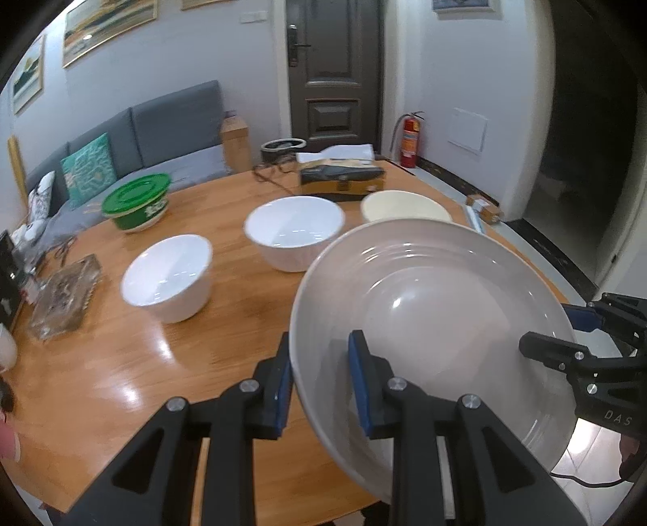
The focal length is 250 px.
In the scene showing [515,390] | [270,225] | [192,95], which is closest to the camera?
[515,390]

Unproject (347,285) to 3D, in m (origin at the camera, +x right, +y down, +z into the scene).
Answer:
(0.015, 0.007, 0.149)

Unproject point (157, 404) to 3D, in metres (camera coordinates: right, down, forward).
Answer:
(-0.162, 0.128, 0.177)

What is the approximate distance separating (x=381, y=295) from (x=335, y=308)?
0.037 meters

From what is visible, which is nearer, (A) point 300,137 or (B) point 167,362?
(B) point 167,362

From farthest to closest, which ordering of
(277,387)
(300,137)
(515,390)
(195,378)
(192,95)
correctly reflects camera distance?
(300,137) > (192,95) > (195,378) > (515,390) > (277,387)

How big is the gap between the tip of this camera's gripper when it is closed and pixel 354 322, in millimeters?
22

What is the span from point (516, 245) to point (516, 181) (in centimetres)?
40.1

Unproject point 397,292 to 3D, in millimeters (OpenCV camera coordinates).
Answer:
(50, 13, 160)

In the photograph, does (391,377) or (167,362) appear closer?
(391,377)

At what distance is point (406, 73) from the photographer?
147.3 cm

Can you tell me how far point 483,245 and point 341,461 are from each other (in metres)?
0.178

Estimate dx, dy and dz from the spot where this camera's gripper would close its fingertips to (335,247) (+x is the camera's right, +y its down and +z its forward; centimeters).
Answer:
(0.8, -5.0, 1.4)

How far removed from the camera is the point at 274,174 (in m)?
0.564

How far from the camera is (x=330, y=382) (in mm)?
111

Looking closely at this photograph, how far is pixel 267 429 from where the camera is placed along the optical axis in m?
0.063

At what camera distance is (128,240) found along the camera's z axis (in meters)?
0.395

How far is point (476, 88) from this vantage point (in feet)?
3.375

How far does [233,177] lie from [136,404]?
551 millimetres

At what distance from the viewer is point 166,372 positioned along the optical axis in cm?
20.5

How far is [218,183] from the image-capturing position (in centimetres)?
55.1

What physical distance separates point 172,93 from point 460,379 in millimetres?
1799

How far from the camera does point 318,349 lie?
0.386ft

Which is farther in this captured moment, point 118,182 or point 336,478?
point 118,182

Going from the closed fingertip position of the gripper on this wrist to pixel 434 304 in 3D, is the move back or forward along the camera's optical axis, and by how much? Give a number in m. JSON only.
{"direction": "forward", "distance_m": 0.026}

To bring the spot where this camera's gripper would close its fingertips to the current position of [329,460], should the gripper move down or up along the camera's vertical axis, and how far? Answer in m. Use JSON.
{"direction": "down", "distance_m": 0.112}

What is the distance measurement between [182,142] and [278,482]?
170.3 centimetres
